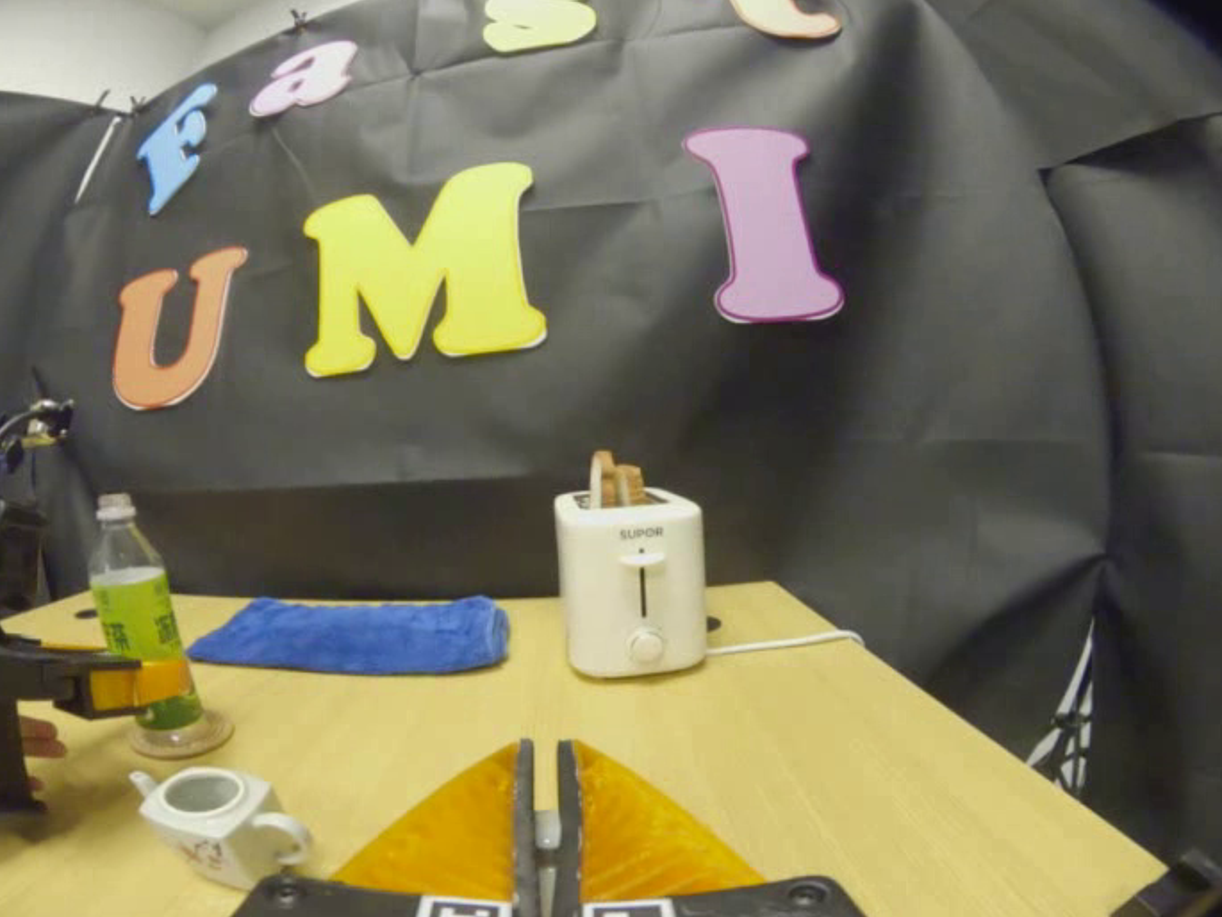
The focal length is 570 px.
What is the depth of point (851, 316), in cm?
58.0
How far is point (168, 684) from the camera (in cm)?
30.7
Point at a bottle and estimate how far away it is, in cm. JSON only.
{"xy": [181, 728], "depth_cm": 32.2}
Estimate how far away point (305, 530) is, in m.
0.745
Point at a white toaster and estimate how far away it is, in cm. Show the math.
Location: (632, 568)
Edges: (560, 587), (703, 577)
Apparent size = √((703 − 560)² + (587 − 577)²) = 143 px
True size ≈ 12.3 cm
Distance from the camera = focal length × true size / apparent size = 570 × 12.3 / 143 = 49.0 cm
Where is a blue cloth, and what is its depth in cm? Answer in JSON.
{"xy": [434, 636], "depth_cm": 57.2}
